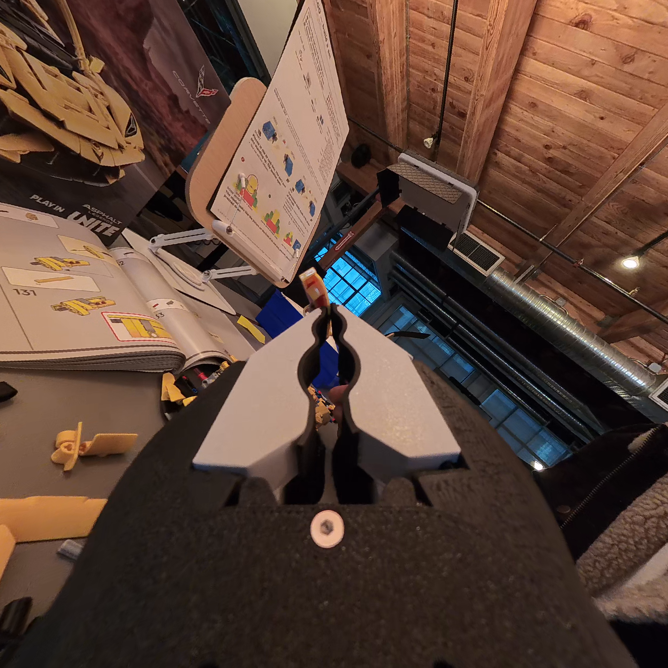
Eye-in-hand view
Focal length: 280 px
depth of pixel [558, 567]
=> 48 millimetres
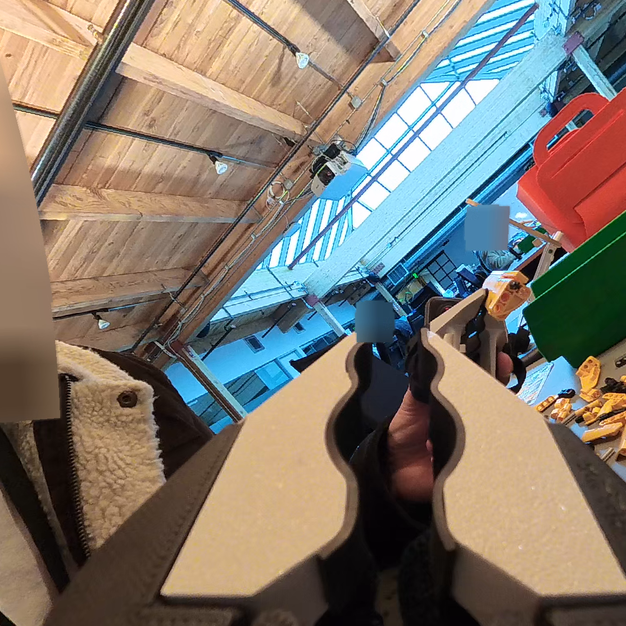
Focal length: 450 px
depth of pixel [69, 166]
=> 4007 millimetres
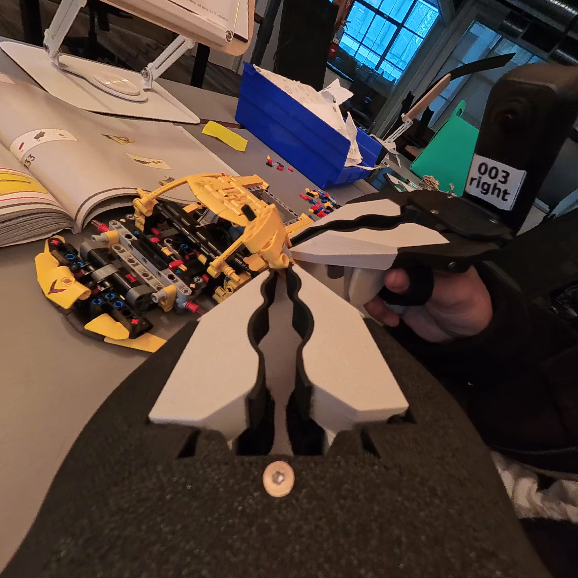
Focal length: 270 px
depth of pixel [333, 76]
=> 4544 millimetres
